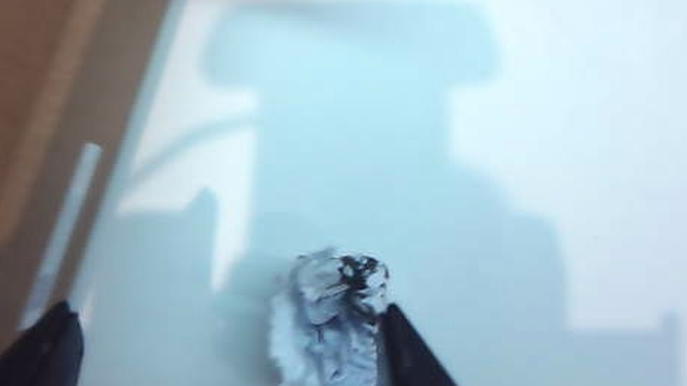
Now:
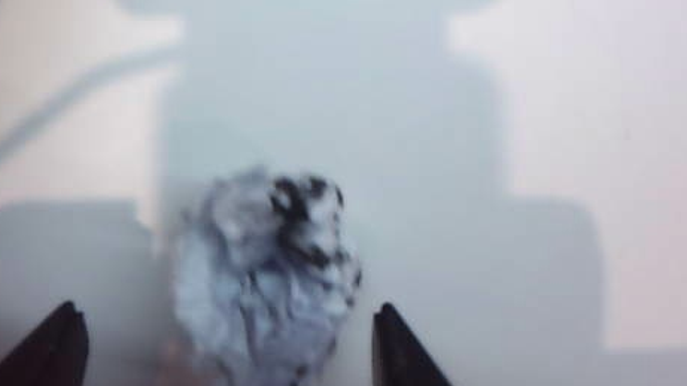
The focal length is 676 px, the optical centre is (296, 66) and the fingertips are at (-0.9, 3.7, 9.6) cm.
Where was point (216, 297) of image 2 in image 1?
[297, 343]
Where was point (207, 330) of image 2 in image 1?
[291, 366]
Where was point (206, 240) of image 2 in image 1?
[291, 300]
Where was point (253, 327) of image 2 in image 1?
[322, 368]
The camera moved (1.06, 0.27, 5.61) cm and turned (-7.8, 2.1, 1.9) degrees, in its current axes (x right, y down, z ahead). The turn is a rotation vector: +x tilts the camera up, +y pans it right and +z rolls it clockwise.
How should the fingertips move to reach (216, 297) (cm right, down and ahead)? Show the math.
Same point in image 1: (297, 343)
Lens distortion: small
Corrected for the turn = (297, 343) rotated by (7.8, -2.1, -1.9) degrees = (280, 241)
Parallax in x = 280 - 216 = 64 px
Pixels from centre = 280 - 296 = -16 px
Depth = (focal length * move right - pixels from centre * move ahead) / parallax = (676 * 1.06 - (-16) * 5.61) / 64 = (716.56 - (-89.76)) / 64 = 806.32 / 64 = 12.6 cm
Right of the camera = (x - centre x) * depth / focal length = (216 - 296) * 12.6 / 676 = -1.5 cm
Down from the camera = (y - centre y) * depth / focal length = (297 - 66) * 12.6 / 676 = 4.3 cm
Offset = (right, down, depth) - fingertips = (-1.5, 4.3, 12.6) - (-0.9, 3.7, 9.6) = (-0.6, 0.6, 3.0) cm
Is that point where the fingertips would close? no
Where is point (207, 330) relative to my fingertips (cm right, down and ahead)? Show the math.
Same point in image 1: (291, 366)
Lens distortion: small
Corrected for the turn = (291, 366) rotated by (7.8, -2.1, -1.9) degrees = (275, 262)
Parallax in x = 275 - 207 = 68 px
Pixels from centre = 275 - 296 = -21 px
Depth = (focal length * move right - pixels from centre * move ahead) / parallax = (676 * 1.06 - (-21) * 5.61) / 68 = (716.56 - (-117.81)) / 68 = 834.37 / 68 = 12.3 cm
Right of the camera = (x - centre x) * depth / focal length = (207 - 296) * 12.3 / 676 = -1.6 cm
Down from the camera = (y - centre y) * depth / focal length = (330 - 66) * 12.3 / 676 = 4.8 cm
Offset = (right, down, depth) - fingertips = (-1.6, 4.8, 12.3) - (-0.9, 3.7, 9.6) = (-0.7, 1.1, 2.7) cm
Is that point where the fingertips would close? no
